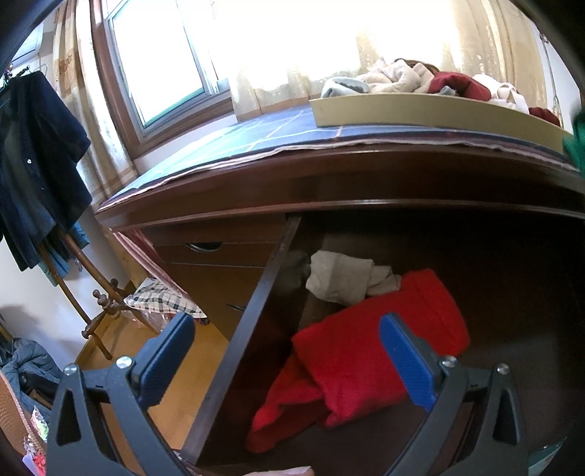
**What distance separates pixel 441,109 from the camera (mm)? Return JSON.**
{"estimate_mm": 133}

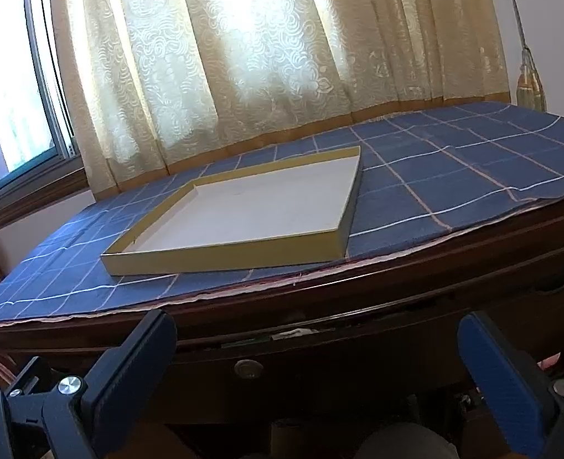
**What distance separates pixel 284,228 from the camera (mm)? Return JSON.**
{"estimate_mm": 368}

